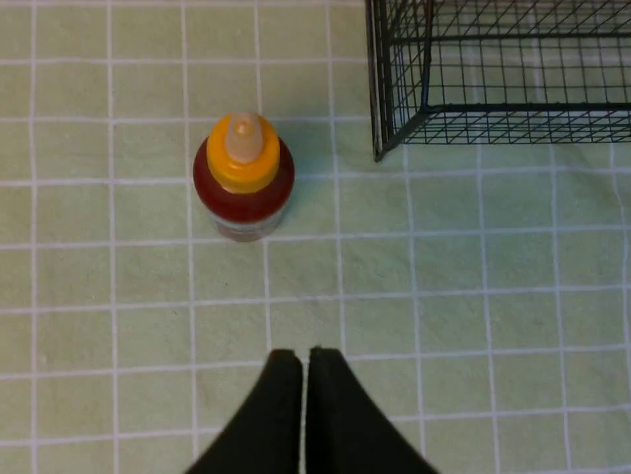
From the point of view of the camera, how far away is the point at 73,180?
376 millimetres

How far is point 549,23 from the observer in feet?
1.40

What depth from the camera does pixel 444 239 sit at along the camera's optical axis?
0.40 m

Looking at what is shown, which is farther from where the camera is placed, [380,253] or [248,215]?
[380,253]

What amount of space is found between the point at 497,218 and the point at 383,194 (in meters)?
0.08

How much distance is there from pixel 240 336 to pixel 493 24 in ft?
0.91

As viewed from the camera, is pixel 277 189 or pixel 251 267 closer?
pixel 277 189

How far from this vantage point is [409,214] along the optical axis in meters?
0.40

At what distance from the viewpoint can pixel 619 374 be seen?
0.40 metres

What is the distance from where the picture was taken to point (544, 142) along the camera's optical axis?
413mm

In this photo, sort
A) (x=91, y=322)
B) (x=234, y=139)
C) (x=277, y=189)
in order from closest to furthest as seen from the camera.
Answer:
(x=234, y=139) → (x=277, y=189) → (x=91, y=322)

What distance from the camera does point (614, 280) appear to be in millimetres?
409

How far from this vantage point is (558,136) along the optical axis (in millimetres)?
414

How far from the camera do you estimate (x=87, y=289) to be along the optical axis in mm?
369

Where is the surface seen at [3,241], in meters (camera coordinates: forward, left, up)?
(0.367, 0.195, -0.003)

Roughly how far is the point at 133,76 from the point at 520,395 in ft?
1.08

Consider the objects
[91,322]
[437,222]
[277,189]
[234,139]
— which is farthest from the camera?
[437,222]

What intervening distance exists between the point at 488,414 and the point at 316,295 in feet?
0.45

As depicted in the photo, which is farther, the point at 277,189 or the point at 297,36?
the point at 297,36

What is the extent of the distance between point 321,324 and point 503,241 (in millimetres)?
134

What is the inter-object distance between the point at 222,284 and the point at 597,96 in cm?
28.9

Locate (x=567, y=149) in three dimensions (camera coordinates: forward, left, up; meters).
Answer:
(0.415, -0.172, 0.060)

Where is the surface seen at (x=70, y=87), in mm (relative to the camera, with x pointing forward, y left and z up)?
(384, 160, 97)
